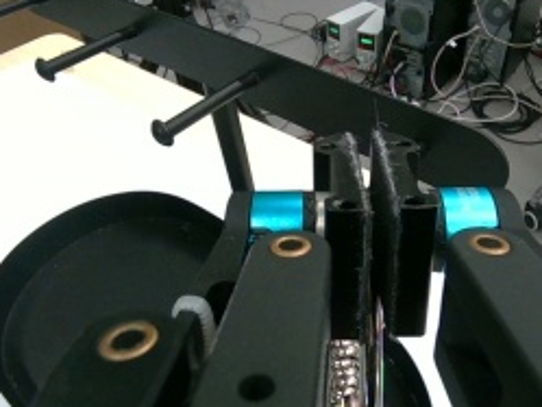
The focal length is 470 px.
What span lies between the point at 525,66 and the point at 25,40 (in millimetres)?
1812

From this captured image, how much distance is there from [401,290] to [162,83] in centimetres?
49.9

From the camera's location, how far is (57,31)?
6.095ft

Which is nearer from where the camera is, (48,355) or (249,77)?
(249,77)

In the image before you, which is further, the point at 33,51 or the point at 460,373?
the point at 33,51

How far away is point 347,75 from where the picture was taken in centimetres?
163.9

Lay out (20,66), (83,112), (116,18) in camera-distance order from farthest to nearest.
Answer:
(20,66), (83,112), (116,18)

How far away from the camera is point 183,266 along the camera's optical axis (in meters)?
0.34

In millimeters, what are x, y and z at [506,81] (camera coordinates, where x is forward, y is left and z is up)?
(1521, -798, 415)

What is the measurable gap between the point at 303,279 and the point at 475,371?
3.1 centimetres

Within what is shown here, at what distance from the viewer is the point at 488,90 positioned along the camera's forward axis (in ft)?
4.91

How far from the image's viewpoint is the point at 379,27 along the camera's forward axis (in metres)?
1.57

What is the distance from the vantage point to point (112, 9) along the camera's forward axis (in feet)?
0.68

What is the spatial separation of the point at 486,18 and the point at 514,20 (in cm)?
8.4

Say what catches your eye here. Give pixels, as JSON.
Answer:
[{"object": "metal key ring", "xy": [342, 397]}]

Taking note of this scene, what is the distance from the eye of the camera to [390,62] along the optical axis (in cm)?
150.8

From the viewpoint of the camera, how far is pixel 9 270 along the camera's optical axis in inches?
13.14

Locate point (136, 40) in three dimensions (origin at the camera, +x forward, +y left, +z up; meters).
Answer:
(0.205, 0.056, 0.069)
